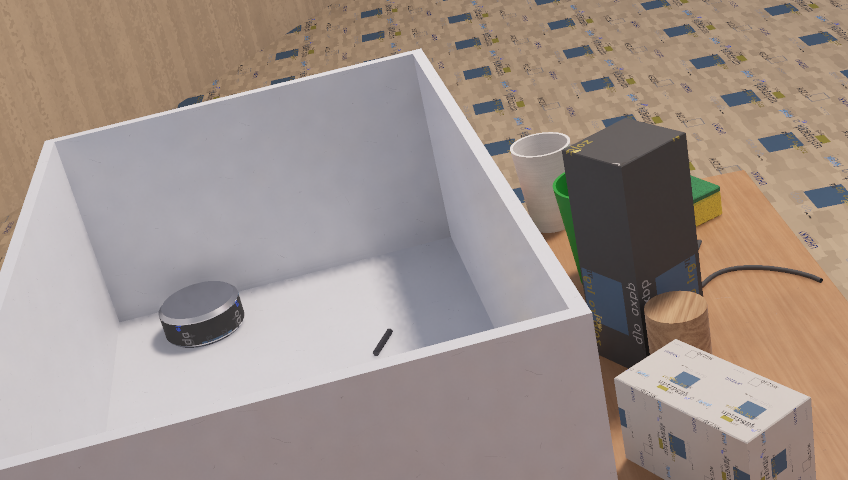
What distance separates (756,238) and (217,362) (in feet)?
1.826

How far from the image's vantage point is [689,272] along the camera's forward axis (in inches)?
39.99

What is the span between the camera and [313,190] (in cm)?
128.1

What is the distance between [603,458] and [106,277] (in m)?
0.702

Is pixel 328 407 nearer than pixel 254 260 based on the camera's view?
Yes

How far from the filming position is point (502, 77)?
4.128m

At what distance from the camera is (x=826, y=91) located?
3463mm

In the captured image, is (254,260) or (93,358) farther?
(254,260)

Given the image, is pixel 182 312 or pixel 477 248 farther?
pixel 182 312

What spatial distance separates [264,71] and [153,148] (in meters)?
3.586

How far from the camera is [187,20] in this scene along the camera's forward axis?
181.78 inches

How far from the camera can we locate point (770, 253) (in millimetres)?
1169

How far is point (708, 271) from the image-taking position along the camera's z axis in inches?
45.72

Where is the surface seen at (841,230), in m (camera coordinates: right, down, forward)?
(0.961, -0.022, 2.731)

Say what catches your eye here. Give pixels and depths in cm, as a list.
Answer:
- box (712, 419): 82.9 cm

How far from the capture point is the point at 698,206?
4.059 feet

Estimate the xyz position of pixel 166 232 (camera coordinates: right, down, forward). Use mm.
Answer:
(-276, -8, 1271)

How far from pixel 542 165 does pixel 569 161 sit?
272 mm
